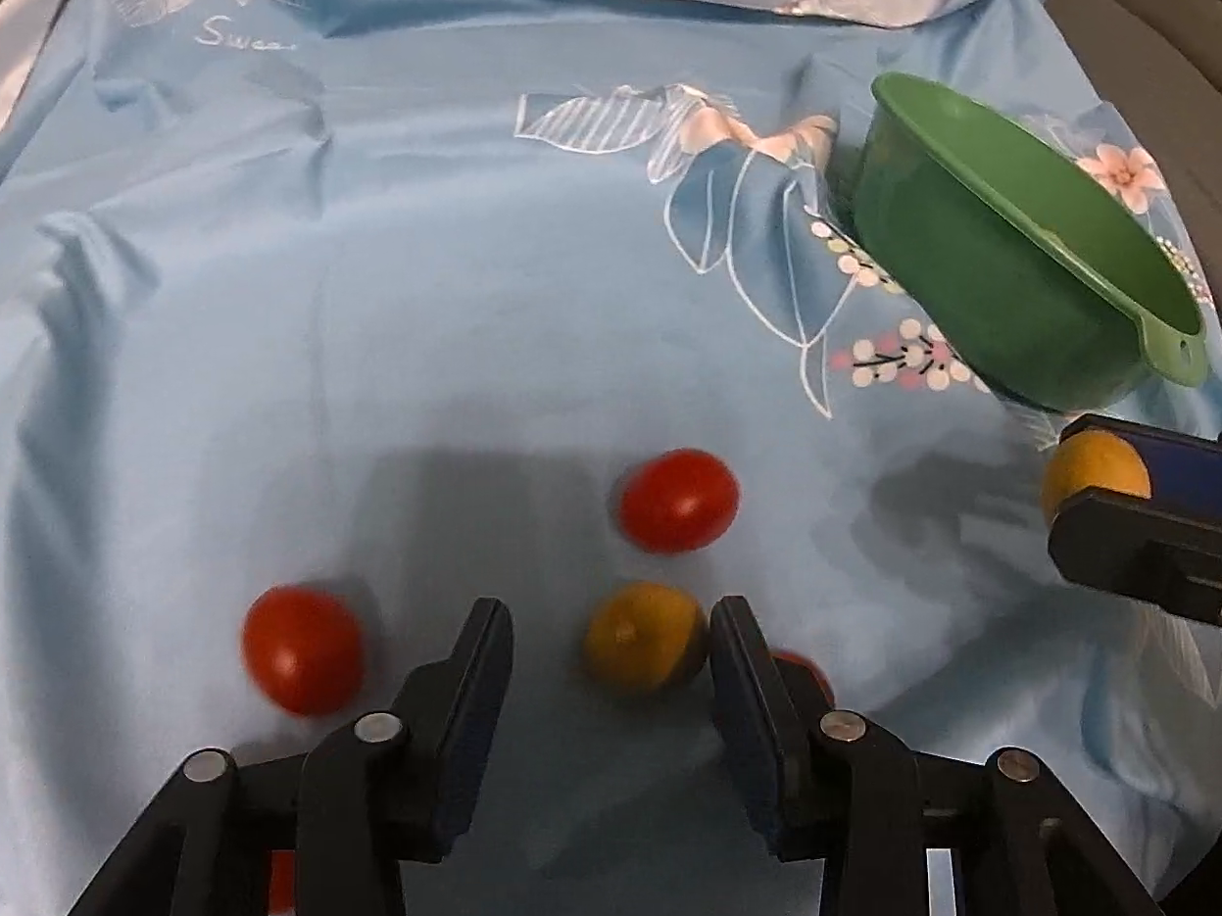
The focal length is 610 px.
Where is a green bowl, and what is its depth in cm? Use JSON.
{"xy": [1044, 283], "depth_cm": 17.1}
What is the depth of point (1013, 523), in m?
0.16
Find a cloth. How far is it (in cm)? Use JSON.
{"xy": [341, 248], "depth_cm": 20.0}
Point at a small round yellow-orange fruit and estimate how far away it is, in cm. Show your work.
Pixel: (647, 628)
Edge pixels: (644, 582), (644, 694)
Size in the image = 694 − 582 = 112 px
True size ≈ 2.4 cm
Distance = focal length × true size / size in the image = 610 × 2.4 / 112 = 13.1 cm
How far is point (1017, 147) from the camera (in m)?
0.28
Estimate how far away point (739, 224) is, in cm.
22.9
